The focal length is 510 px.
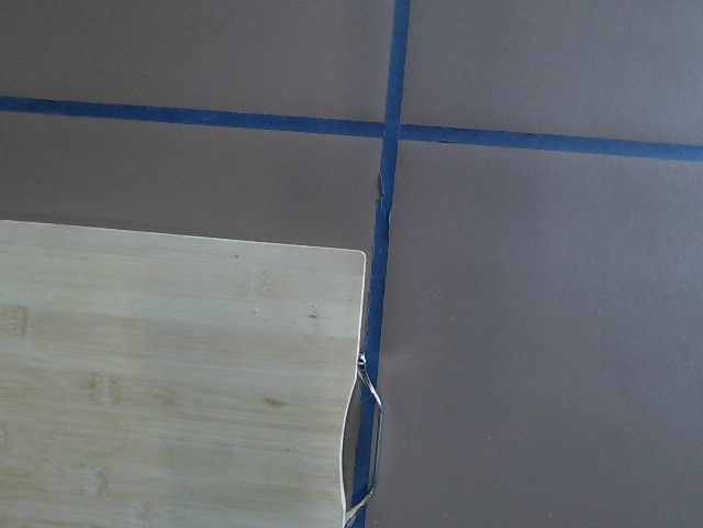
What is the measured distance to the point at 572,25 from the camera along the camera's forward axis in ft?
1.069

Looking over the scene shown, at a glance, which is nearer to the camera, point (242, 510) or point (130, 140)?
point (242, 510)

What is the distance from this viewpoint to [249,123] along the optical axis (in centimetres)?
33.2

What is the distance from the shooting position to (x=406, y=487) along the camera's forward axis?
1.057 feet

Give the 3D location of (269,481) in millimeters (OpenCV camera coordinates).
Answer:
(-51, 135, 314)

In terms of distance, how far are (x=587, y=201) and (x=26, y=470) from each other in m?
0.392

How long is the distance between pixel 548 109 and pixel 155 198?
0.855 feet

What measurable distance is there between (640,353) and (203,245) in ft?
0.932

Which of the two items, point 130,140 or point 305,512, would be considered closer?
point 305,512

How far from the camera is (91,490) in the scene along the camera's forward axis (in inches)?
12.44

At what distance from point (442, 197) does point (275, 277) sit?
11.8cm

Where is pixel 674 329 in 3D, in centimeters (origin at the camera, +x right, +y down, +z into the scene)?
(20.3, 4.2, 32.0)

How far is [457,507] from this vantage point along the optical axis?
321mm

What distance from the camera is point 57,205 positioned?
0.334 metres

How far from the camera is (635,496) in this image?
31.8cm

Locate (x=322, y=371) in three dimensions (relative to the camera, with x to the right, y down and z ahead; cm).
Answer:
(-1.9, 6.7, 31.5)

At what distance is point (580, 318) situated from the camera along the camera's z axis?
1.057 ft

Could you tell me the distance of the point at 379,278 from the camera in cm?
32.5

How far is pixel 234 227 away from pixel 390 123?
0.121 metres

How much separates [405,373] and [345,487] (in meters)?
0.082
